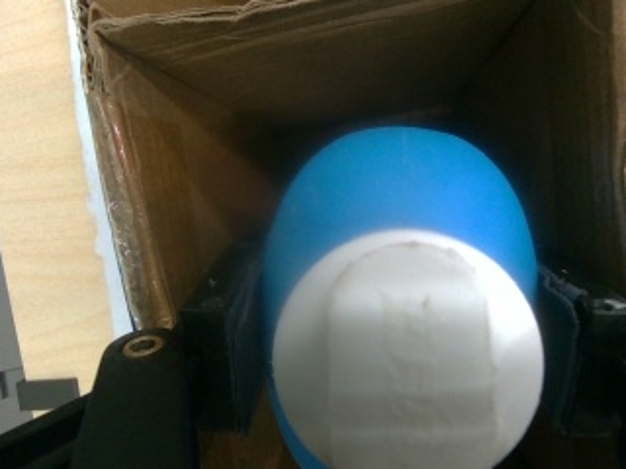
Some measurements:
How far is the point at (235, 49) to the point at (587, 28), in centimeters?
6.7
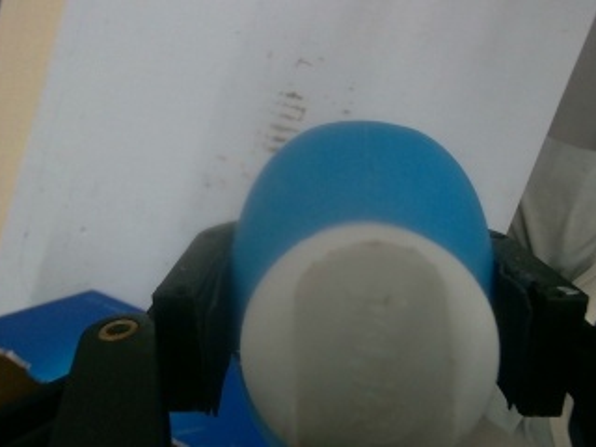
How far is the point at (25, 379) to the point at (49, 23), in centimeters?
36.8
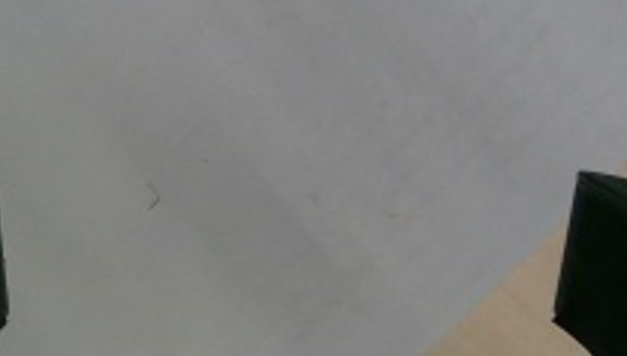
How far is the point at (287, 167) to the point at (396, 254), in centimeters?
4.8
